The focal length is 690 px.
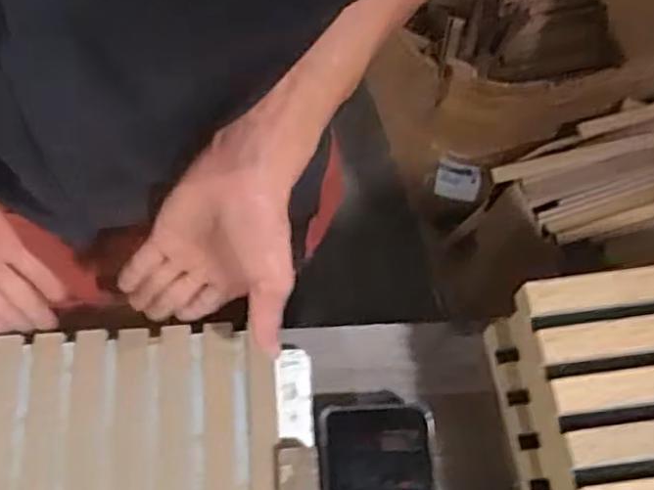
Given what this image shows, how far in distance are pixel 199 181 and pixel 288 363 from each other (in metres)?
0.17

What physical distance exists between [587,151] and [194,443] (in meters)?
0.79

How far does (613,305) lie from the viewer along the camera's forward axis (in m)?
0.44

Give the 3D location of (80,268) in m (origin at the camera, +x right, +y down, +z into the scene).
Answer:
(-0.206, 0.020, 0.570)

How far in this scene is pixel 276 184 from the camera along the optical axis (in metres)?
0.41

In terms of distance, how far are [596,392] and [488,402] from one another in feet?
0.40

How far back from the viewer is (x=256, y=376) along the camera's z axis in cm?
49.8

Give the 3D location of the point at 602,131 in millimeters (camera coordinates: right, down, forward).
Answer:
(401, -163, 1058)

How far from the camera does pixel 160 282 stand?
1.563 ft

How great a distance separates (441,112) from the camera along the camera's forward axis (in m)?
1.08

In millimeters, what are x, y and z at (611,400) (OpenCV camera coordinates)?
(168, 93, 414)

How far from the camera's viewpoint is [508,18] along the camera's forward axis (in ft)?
4.48

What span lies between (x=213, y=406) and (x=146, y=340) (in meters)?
0.07

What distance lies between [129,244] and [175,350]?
11.0 cm

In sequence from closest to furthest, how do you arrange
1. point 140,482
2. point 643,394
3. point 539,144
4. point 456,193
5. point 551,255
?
1. point 643,394
2. point 140,482
3. point 551,255
4. point 539,144
5. point 456,193

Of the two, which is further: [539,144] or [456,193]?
[456,193]

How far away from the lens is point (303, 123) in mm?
409

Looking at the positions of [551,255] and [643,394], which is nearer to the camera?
[643,394]

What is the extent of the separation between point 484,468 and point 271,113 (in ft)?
1.01

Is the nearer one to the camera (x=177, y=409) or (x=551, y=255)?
(x=177, y=409)

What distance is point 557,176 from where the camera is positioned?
1.03 meters

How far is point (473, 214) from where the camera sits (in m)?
1.21

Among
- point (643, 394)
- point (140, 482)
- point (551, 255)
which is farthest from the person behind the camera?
point (551, 255)
